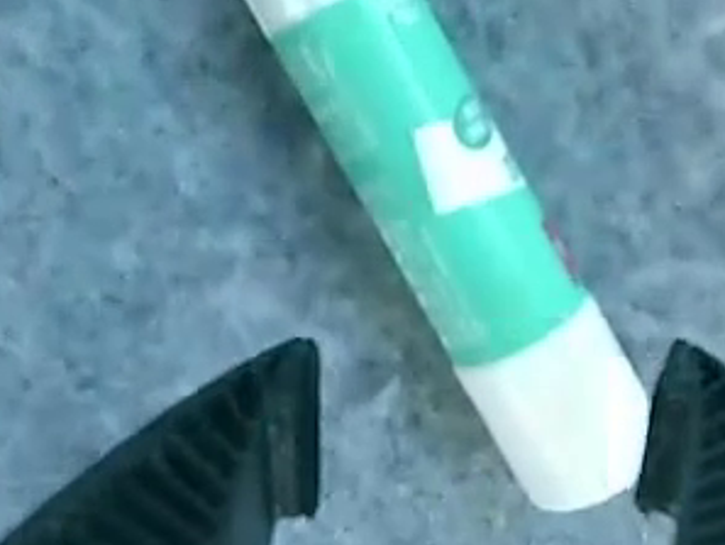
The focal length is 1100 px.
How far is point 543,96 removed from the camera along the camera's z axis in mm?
135

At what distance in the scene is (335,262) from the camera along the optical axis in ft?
0.460

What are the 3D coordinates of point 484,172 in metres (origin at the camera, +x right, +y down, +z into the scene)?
(0.014, -0.011, 0.124)

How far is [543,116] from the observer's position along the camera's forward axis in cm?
13.5

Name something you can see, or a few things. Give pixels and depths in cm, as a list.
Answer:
- glue stick (423, 189): 12.4 cm

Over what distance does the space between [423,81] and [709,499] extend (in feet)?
0.173

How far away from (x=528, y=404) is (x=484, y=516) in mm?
24

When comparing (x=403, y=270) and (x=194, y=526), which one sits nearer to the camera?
(x=194, y=526)

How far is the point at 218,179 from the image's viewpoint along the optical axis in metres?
0.138

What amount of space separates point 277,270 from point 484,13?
42 mm

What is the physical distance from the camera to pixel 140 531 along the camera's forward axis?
0.099m

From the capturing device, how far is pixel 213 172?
138 millimetres

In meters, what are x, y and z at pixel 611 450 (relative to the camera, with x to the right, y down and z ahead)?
(0.029, 0.021, 0.130)

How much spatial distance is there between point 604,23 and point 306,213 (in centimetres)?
4.4

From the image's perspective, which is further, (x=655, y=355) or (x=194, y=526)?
(x=655, y=355)

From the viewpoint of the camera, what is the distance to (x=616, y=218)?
0.138 meters

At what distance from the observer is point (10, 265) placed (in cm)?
14.2
